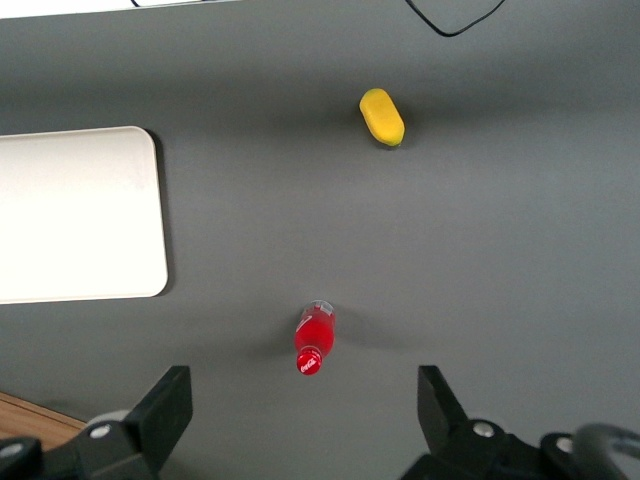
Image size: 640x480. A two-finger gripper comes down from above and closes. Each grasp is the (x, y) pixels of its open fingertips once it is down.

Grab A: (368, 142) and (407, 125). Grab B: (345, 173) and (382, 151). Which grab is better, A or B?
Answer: A

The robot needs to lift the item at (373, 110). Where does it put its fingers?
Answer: [[361, 132], [399, 109]]

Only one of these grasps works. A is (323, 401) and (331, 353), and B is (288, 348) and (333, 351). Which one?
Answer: B

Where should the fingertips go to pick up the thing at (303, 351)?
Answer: [[290, 350], [330, 357]]

